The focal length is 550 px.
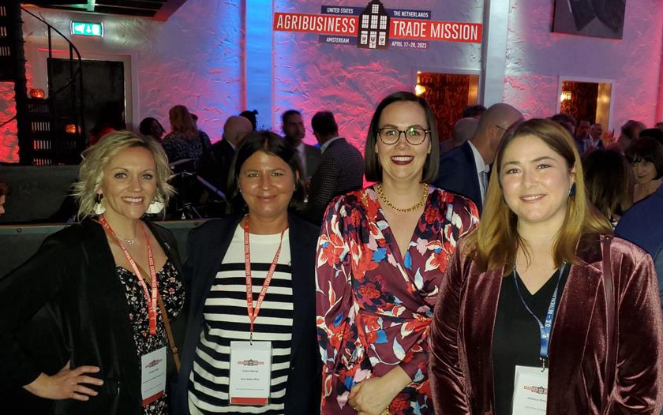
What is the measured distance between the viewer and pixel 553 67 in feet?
34.9

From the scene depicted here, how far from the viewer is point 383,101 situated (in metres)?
1.92

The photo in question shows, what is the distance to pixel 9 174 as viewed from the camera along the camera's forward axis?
551cm

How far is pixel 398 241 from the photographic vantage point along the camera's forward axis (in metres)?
1.83

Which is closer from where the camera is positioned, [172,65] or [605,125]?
[172,65]

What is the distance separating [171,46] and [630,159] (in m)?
7.19

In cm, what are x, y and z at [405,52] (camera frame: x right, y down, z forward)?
(133, -279, 993)

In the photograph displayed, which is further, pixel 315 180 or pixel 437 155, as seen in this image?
pixel 315 180

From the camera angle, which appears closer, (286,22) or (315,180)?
(315,180)

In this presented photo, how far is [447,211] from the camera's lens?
1853 millimetres

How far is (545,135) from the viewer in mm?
1542

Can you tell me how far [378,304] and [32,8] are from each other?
8677 mm

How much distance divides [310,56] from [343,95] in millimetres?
866

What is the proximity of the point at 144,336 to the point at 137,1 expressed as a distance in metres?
7.04

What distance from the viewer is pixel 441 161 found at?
3735 millimetres

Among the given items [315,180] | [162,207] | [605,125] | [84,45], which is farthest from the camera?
[605,125]

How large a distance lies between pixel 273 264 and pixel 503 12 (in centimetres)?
951

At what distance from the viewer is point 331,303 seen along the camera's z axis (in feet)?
5.99

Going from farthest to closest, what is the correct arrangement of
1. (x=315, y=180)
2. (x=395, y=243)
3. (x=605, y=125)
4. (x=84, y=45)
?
1. (x=605, y=125)
2. (x=84, y=45)
3. (x=315, y=180)
4. (x=395, y=243)

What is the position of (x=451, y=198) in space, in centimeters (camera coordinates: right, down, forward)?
(41, -3, 189)

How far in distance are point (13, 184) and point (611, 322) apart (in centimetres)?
566

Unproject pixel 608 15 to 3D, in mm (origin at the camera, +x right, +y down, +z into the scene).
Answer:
(5357, -3711, 10691)

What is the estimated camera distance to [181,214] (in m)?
5.66
